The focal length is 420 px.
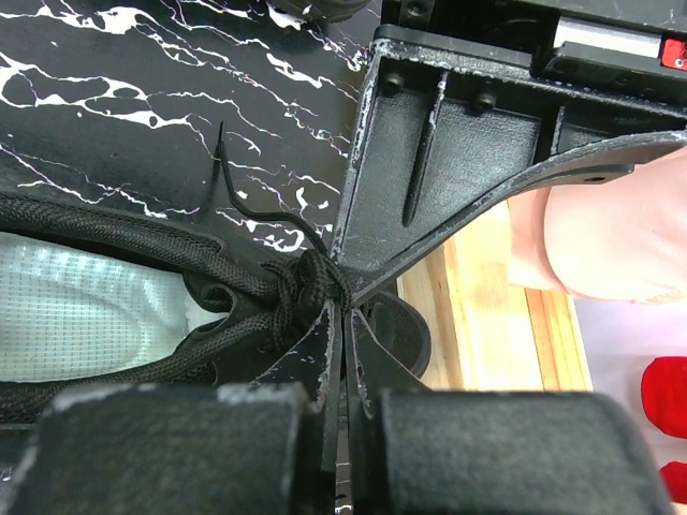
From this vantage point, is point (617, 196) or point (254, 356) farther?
point (617, 196)

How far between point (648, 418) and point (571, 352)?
0.093 m

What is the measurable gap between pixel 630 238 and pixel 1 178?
12.90 inches

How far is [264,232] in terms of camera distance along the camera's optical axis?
0.276 m

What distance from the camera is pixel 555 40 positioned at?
0.382 feet

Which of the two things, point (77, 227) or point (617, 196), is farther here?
point (617, 196)

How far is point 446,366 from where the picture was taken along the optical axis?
30.8 cm

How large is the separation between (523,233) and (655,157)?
145 millimetres

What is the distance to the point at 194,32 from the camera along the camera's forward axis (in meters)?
0.278

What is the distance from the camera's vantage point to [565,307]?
0.459 meters

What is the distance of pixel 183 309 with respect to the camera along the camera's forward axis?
0.592 feet

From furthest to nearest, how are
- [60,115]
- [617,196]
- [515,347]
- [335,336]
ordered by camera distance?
1. [515,347]
2. [617,196]
3. [60,115]
4. [335,336]

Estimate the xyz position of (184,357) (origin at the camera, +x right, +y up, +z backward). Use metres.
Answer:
(-0.049, -0.029, -0.127)

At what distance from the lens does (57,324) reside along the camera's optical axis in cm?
14.5

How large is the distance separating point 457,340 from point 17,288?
0.255 metres

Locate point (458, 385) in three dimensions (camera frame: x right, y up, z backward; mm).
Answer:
(79, -88, -298)

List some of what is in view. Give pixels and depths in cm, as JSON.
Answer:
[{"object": "shoe", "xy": [130, 261], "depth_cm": 17.0}]

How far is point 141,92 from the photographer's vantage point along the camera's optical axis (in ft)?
0.794
